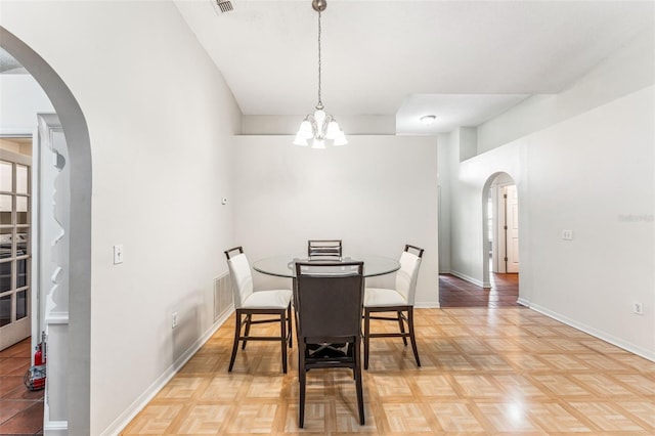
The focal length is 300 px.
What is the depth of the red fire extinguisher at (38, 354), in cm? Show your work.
Edge pixels: (39, 343), (39, 365)
True size ≈ 16.2 cm
Size in pixels = 365 − 343 = 22 px
Depth = focal length × true size / size in pixels = 300 × 16.2 / 22 = 220.9 cm
